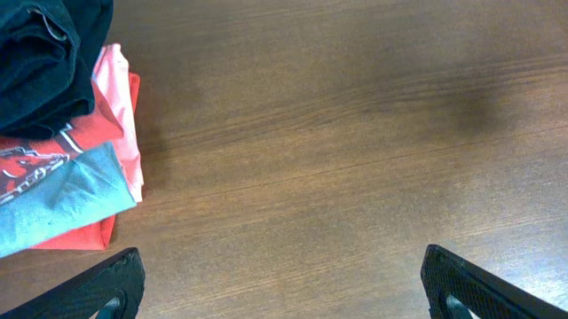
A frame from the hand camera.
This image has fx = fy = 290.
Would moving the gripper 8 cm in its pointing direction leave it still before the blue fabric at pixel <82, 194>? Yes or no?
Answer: yes
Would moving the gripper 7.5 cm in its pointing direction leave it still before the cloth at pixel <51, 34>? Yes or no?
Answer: yes
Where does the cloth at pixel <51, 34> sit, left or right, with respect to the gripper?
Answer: Left!
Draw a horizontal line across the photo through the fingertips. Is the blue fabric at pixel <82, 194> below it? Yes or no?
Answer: No.
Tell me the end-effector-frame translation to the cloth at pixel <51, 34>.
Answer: Measured from the fingertips in the end effector's frame, the cloth at pixel <51, 34> lies 16.8 cm left, 6.3 cm up and 15.5 cm forward.
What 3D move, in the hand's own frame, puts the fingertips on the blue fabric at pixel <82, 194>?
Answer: You'd move 19.5 cm left, 7.9 cm down and 16.1 cm forward.
